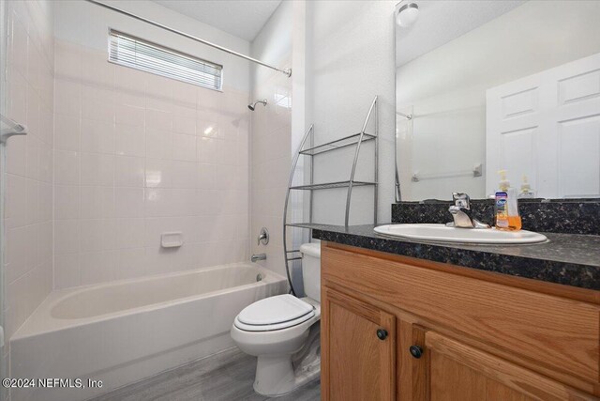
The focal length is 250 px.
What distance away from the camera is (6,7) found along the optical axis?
105 cm

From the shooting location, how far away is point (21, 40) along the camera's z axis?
1.19m

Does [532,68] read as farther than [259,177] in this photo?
No

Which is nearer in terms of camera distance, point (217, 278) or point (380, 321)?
point (380, 321)

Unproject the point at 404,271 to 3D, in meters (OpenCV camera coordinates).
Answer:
(0.27, 0.19, 0.65)

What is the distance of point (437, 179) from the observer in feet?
3.76

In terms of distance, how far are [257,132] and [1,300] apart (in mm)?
1941

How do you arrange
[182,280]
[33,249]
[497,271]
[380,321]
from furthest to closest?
[182,280] → [33,249] → [380,321] → [497,271]

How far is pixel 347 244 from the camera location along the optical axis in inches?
32.5

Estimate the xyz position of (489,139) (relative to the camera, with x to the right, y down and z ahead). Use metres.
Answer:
(0.75, -0.24, 0.98)

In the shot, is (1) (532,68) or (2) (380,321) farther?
(1) (532,68)

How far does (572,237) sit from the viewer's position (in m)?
0.72

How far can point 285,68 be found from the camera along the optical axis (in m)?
2.04

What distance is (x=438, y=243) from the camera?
0.60 m

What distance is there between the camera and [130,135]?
195 centimetres

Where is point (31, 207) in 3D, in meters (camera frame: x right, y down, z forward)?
(-1.43, 0.03, 1.32)

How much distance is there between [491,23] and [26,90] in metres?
2.17

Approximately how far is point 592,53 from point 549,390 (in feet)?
3.20

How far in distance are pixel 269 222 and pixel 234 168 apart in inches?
26.7

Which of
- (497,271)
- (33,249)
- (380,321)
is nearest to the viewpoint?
(497,271)

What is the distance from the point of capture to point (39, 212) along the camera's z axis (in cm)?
144

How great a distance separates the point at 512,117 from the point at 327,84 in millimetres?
1174

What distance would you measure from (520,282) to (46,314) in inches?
80.5
